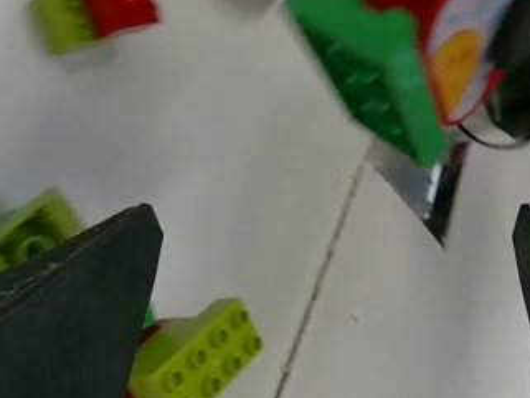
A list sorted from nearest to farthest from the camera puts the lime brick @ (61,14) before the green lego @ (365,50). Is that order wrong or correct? Wrong.
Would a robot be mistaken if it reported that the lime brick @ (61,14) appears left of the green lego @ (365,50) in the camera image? No.
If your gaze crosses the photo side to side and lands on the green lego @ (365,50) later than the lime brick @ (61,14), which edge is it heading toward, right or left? Right.
